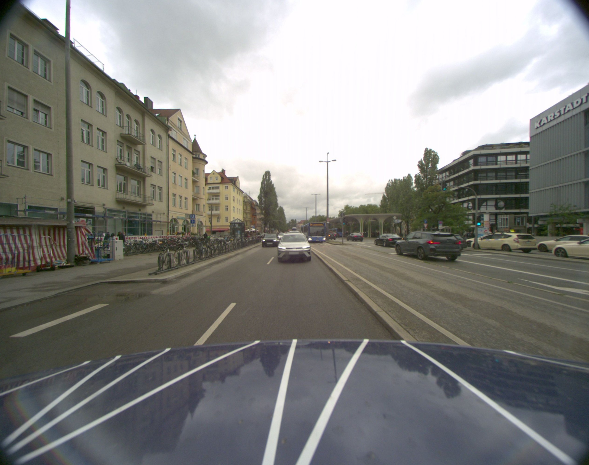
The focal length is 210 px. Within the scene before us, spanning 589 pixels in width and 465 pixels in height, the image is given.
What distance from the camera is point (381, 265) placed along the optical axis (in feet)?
32.4

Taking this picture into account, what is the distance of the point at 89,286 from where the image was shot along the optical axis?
688 centimetres

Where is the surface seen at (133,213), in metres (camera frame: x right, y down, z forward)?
(-20.58, -2.40, 27.25)

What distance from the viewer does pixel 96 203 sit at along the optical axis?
71.0 feet

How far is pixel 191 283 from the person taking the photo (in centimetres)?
730

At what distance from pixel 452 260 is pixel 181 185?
1606 inches

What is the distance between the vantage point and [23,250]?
8411 millimetres

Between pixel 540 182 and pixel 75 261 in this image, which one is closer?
pixel 75 261

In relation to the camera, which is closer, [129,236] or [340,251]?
[340,251]

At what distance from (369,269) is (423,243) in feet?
16.2

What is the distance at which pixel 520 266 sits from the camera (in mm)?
10625

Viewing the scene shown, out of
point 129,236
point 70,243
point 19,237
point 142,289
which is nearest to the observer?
point 142,289

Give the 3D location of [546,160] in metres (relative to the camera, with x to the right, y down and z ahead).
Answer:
(39.22, -11.22, 32.66)

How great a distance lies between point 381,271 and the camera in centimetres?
826

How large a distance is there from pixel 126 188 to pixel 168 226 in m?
8.86

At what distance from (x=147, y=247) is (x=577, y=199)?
51.3 meters

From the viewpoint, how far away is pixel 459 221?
3180 centimetres

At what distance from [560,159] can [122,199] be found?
59811 millimetres

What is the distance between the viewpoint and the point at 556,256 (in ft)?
43.9

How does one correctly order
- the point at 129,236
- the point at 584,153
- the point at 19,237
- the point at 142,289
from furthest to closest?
the point at 584,153 > the point at 129,236 > the point at 19,237 > the point at 142,289

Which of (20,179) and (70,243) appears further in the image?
(20,179)

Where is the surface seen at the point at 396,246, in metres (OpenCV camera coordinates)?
(10.30, 1.37, 21.20)

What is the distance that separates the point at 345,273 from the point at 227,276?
4.59m
